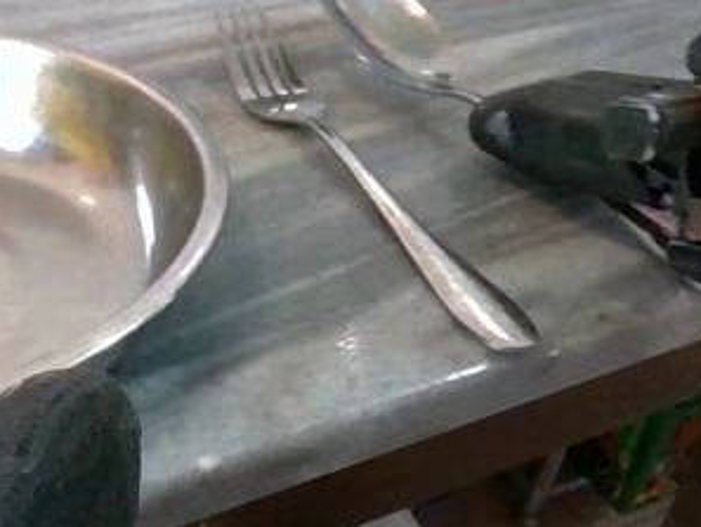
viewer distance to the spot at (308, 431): 207 millimetres
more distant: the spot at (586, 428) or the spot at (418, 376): the spot at (586, 428)
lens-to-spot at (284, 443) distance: 204 millimetres
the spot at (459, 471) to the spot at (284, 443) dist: 60 millimetres
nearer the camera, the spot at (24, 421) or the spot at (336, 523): the spot at (24, 421)
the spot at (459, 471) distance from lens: 244 millimetres
